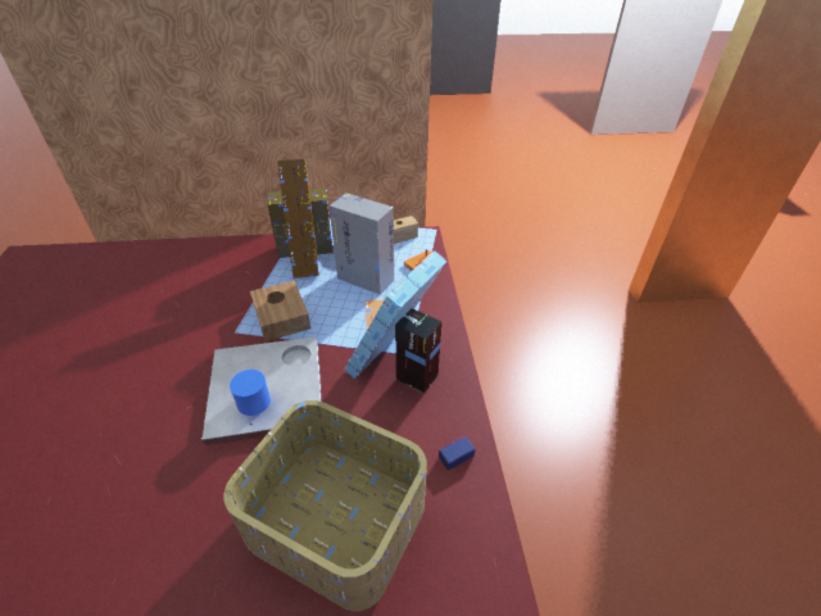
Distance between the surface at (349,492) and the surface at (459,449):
164 mm
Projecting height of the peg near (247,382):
48 mm
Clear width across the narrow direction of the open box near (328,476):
157 mm
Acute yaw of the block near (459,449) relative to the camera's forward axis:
59 degrees
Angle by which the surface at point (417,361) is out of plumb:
0 degrees
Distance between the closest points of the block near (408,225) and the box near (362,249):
109 mm
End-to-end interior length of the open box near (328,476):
185 mm
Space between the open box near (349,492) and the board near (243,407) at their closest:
26 mm
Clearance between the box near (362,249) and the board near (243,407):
167 mm
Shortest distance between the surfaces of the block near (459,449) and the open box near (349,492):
51 mm
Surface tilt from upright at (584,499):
90 degrees
